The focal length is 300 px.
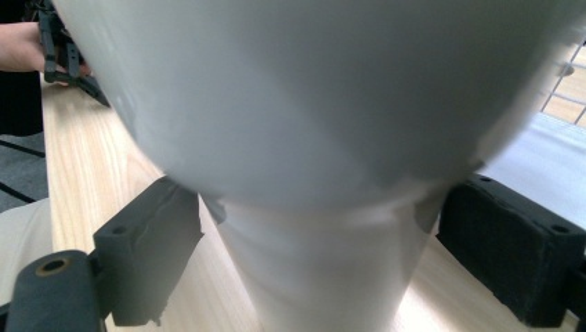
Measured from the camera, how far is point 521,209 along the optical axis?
0.069 meters

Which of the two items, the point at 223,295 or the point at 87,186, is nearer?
the point at 223,295

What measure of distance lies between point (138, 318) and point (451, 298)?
16.8 cm

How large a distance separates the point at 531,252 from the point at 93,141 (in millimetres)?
375

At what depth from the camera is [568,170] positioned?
0.217m

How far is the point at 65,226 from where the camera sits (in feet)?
0.782

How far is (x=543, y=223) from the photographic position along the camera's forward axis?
0.213 ft

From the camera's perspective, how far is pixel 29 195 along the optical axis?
48.89 inches

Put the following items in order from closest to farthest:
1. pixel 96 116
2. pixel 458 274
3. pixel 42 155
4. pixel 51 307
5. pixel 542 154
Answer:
1. pixel 51 307
2. pixel 458 274
3. pixel 542 154
4. pixel 96 116
5. pixel 42 155

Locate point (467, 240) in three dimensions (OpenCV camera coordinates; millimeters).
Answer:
(48, 20, 82)

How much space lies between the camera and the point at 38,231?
0.328 m

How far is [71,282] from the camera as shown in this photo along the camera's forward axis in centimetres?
5.6

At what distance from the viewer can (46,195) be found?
1.234m

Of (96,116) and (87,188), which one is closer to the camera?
(87,188)

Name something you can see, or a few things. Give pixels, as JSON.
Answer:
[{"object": "tumbler", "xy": [311, 139]}]

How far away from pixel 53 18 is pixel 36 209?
8.81 inches

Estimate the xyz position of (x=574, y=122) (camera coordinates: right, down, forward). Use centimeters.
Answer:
(24.6, -3.8, 26.1)

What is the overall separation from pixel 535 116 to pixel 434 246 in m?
0.168
